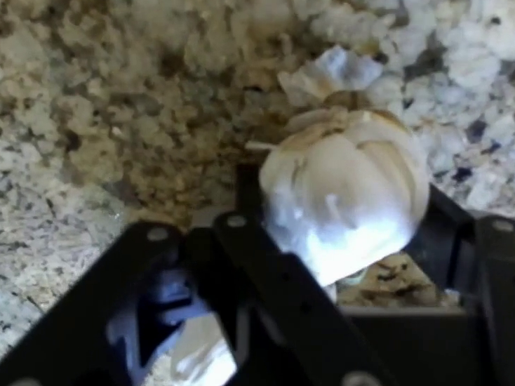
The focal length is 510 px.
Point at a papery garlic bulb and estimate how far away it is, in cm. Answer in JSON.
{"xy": [342, 172], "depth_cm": 13.2}
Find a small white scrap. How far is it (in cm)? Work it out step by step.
Position in the image: (342, 71)
Edges: (288, 98), (370, 57)
Size in pixels = √((370 - 288)² + (98 - 57)²) = 92 px
Actual size ≈ 2.7 cm
Distance from the camera = focal length · actual size / size in pixels = 510 · 2.7 / 92 = 15.0 cm
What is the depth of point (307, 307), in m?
0.088
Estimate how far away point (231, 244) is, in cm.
11.5
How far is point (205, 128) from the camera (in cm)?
16.8
